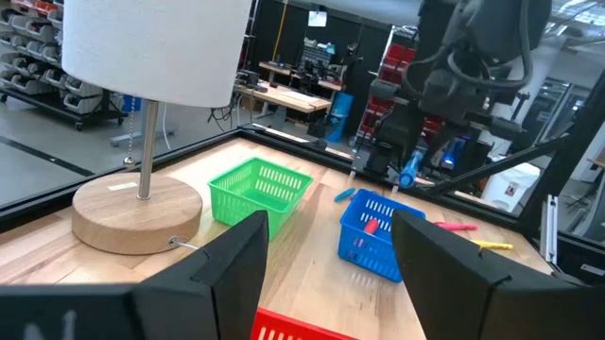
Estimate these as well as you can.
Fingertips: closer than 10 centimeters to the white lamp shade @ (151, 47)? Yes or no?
No.
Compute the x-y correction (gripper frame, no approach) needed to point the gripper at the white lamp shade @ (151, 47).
14.2 centimeters left, then 6.8 centimeters up.
